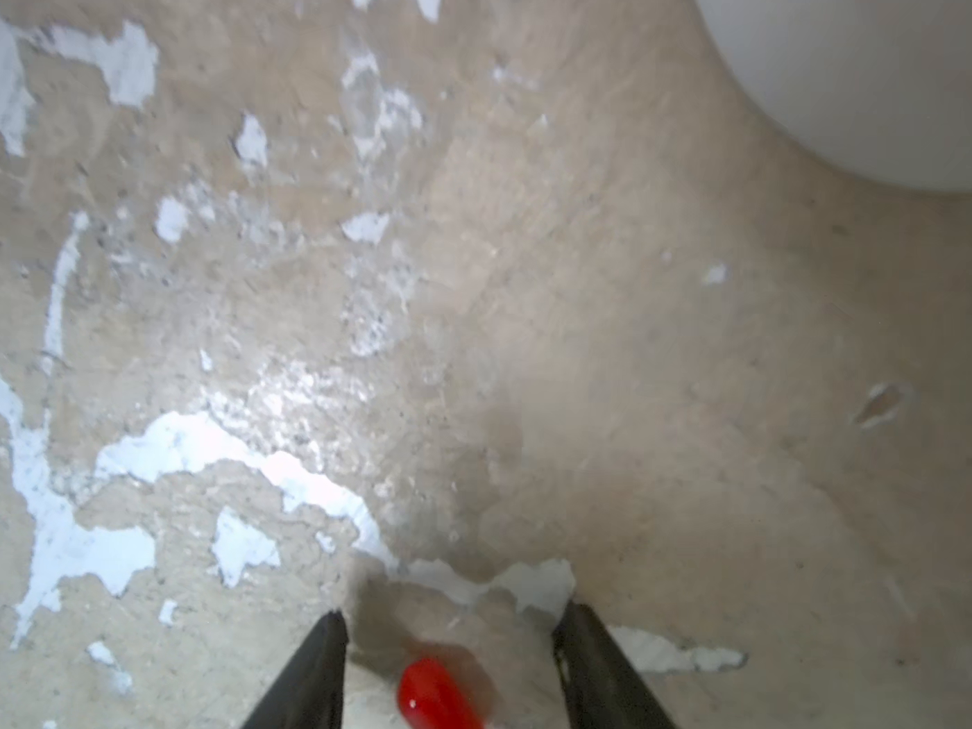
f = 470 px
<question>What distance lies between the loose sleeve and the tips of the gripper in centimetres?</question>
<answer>1.5 cm</answer>
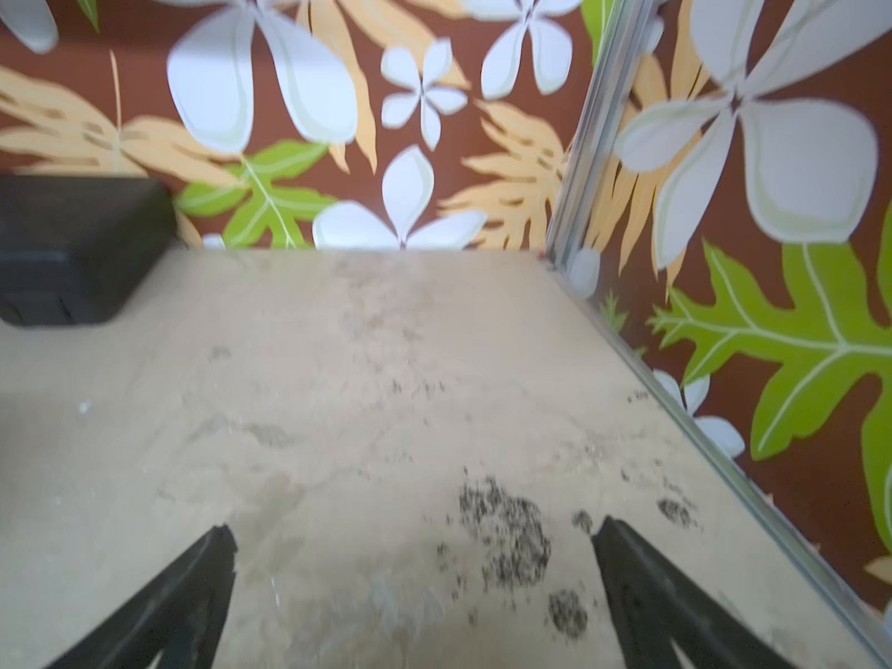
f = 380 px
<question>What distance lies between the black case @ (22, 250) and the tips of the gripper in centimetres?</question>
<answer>34.3 cm</answer>
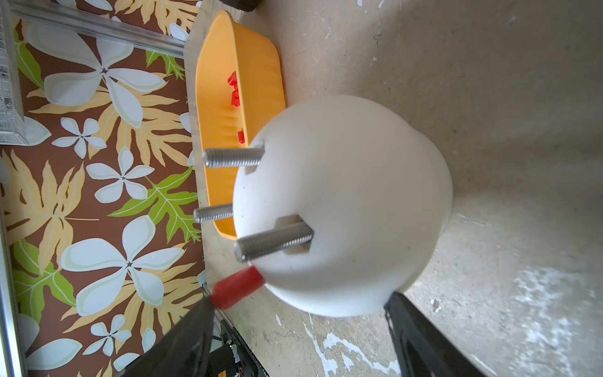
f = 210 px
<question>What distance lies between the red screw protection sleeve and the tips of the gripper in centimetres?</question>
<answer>3.1 cm</answer>
